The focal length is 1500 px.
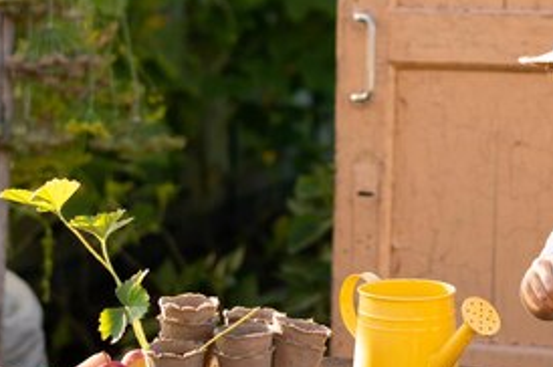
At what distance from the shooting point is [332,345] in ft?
14.0

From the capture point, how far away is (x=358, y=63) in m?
4.17

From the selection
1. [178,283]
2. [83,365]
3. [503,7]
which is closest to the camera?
[83,365]

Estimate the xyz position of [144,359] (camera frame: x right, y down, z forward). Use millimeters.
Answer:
(-220, 294, 2514)

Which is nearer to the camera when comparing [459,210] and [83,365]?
[83,365]

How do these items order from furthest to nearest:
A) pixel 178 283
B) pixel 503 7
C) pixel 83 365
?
1. pixel 178 283
2. pixel 503 7
3. pixel 83 365

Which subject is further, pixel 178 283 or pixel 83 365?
pixel 178 283

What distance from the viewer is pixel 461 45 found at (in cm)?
411

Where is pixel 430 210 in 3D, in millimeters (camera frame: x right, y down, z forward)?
(432, 76, 4168)

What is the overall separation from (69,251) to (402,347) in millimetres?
3412

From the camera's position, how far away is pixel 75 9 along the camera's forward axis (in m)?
4.19

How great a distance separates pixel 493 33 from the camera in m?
4.08

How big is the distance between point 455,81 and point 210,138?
2237 millimetres

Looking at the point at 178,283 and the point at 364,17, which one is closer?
the point at 364,17

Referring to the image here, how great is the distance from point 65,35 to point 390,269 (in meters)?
1.11

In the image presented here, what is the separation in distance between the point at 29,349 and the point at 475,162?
4.96 ft

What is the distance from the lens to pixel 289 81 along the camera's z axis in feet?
19.8

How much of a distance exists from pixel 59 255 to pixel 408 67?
2008mm

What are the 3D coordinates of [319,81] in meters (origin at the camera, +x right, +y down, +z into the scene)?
(0.17, -0.40, 5.85)

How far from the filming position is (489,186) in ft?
13.5

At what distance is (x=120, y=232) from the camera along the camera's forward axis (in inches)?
216

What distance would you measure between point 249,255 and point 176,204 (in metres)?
0.42

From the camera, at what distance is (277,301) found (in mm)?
5539
